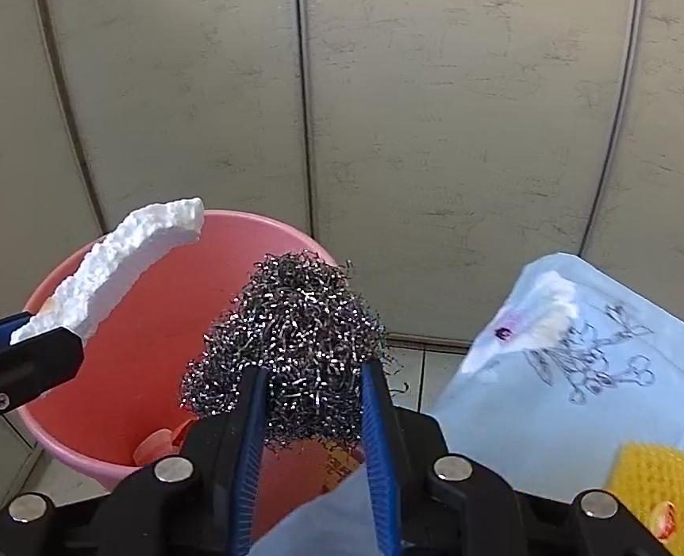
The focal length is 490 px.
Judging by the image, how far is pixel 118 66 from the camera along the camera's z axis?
0.581 meters

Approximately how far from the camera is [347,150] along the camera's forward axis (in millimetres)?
619

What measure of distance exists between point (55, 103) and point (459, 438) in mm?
704

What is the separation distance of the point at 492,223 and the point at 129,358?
492 mm

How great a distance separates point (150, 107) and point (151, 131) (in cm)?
3.8

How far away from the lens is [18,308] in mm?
597

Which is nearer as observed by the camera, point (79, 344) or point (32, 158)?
point (79, 344)

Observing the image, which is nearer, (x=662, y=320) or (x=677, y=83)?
(x=662, y=320)

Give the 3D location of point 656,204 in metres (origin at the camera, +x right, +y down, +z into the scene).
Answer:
(0.444, -0.096, 0.578)

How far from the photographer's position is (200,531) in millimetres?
68

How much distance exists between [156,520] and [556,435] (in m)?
0.225

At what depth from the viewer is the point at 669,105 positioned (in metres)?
0.485

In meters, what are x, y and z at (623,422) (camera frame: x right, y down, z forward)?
(0.157, 0.082, 0.232)

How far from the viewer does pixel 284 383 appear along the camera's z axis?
12.3 centimetres

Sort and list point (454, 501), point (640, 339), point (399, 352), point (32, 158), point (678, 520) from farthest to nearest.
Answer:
point (399, 352) → point (32, 158) → point (640, 339) → point (678, 520) → point (454, 501)

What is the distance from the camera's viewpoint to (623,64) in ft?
1.544

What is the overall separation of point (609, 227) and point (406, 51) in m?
0.373

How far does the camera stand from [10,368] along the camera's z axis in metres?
0.121

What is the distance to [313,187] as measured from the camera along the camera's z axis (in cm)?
66.7

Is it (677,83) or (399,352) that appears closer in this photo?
(677,83)

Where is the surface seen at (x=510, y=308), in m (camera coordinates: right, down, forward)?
(0.116, 0.021, 0.321)

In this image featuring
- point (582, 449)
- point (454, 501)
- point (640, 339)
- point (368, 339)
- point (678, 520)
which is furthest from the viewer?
point (640, 339)

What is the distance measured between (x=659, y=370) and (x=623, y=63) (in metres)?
0.408
